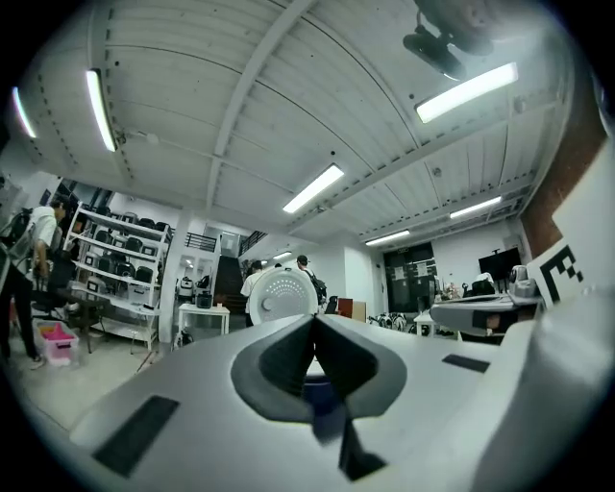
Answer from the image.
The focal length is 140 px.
Give me the direct distance from the spot at pixel (x=412, y=309) to the spot at pixel (x=202, y=126). Give it in m. Number only. Answer: 6.53
I want to know how far the round white lid is from the camera. Give it in m. Number only. Answer: 0.49
